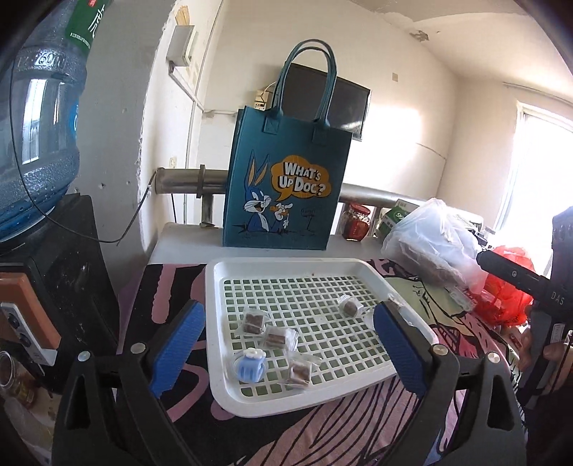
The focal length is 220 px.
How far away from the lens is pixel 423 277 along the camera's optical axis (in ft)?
1.580

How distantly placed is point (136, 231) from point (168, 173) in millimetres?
166

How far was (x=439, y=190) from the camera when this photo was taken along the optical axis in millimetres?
2207

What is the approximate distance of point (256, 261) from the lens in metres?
0.371

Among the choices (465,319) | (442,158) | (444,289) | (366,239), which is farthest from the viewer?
(442,158)

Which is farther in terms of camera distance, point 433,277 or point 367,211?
point 367,211

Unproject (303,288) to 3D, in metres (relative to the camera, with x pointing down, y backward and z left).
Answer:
(0.082, -0.371, -0.026)

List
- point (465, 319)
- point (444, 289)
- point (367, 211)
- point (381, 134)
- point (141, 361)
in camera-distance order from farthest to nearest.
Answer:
1. point (381, 134)
2. point (367, 211)
3. point (444, 289)
4. point (465, 319)
5. point (141, 361)

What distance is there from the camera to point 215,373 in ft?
0.581

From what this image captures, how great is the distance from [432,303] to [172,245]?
0.584 meters

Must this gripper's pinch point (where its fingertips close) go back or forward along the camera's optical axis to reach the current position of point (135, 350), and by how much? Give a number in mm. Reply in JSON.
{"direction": "back", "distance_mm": 68}

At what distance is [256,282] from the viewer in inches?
14.15

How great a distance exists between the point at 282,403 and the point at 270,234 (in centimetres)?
37.9

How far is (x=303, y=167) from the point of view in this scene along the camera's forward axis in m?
0.468

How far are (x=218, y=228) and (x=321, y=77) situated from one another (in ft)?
4.686

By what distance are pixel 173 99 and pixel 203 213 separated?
0.333m

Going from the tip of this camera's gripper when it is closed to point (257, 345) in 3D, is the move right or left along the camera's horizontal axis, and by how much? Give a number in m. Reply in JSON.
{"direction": "left", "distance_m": 0.038}

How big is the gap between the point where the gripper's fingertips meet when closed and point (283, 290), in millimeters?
229

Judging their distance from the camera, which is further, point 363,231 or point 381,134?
point 381,134

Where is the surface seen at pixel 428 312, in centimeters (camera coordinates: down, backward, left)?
(14.7, -36.7, -28.7)

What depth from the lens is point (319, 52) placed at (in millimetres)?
1218

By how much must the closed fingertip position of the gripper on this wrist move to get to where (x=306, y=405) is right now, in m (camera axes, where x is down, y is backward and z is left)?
(0.118, -0.032, -0.017)

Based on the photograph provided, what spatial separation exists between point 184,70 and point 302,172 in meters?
0.477

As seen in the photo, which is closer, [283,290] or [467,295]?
[283,290]

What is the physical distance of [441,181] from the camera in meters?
2.164

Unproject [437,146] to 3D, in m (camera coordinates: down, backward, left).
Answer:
(-1.076, -1.923, -1.704)

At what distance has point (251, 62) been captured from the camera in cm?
115.7
